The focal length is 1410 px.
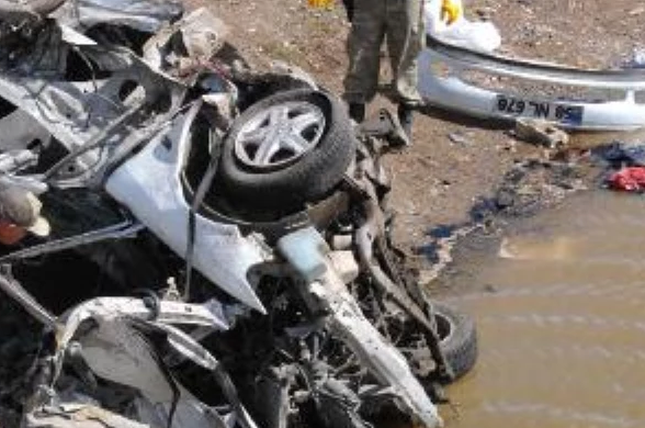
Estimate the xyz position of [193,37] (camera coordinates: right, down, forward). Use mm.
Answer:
(-716, -980, 7835)

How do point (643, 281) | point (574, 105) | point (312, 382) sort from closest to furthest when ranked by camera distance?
1. point (312, 382)
2. point (643, 281)
3. point (574, 105)

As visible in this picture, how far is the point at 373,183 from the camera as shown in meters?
6.83

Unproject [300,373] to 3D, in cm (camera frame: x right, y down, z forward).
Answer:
(-10, 70, 618)

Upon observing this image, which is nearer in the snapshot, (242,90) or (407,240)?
(242,90)

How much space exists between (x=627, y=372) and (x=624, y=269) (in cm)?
114

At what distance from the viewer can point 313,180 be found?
6.25 meters

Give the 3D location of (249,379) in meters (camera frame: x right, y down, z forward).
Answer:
(-0.33, 0.74, 6.31)

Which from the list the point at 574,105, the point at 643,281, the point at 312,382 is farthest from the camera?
the point at 574,105

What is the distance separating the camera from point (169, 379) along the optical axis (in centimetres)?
622

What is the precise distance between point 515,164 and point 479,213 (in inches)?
32.0

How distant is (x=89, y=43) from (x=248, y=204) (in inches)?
64.3

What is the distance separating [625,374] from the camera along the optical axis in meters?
7.53

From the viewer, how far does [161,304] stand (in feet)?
19.7

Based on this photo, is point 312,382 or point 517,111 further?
point 517,111

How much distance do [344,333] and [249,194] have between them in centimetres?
75

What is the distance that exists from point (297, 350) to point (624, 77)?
4.75 meters

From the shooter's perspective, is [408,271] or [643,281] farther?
[643,281]

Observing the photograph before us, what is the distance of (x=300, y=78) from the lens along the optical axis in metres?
7.05

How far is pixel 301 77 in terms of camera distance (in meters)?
7.10

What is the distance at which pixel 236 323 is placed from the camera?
623 centimetres

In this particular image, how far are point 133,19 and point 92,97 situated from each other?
40.8 inches

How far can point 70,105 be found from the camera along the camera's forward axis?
7202 millimetres
